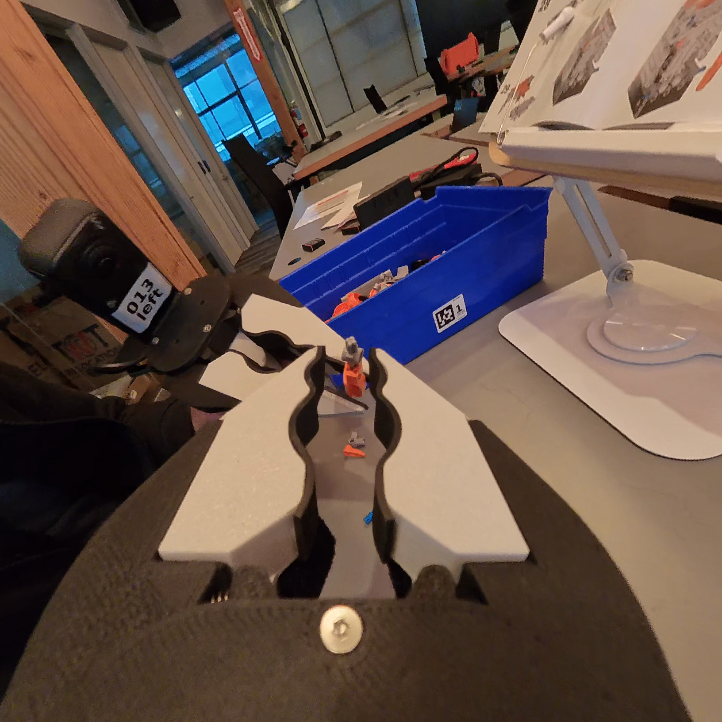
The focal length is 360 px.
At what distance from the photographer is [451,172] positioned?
763mm

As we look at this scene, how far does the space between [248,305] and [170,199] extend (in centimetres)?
489.5

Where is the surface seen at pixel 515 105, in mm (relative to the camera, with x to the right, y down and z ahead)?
(133, -219, 332)

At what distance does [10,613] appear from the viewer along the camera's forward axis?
204mm

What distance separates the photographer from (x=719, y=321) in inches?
11.67

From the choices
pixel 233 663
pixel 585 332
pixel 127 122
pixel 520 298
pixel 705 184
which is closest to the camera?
pixel 233 663

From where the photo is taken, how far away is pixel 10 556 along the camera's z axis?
0.232 metres

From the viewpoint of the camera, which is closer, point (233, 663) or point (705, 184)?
point (233, 663)

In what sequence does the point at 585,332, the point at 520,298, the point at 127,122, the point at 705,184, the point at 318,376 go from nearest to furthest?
the point at 318,376, the point at 705,184, the point at 585,332, the point at 520,298, the point at 127,122

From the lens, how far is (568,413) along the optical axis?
0.948 ft

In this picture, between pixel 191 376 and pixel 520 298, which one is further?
pixel 520 298

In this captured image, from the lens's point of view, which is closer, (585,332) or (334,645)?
(334,645)

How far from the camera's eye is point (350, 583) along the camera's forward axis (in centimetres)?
24.5

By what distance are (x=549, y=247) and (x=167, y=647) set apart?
0.564 meters

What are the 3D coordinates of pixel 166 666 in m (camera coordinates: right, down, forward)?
(-0.025, 0.039, 0.042)

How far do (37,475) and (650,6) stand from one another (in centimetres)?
51.0

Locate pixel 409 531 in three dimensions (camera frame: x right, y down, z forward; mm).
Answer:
(9, 33, 67)

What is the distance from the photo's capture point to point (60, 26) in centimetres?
312.3

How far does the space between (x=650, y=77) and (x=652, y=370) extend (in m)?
0.193

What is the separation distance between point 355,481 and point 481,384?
15.2 cm

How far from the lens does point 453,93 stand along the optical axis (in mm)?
4188

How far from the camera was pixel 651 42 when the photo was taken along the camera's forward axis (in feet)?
0.690

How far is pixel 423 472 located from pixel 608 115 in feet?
0.842
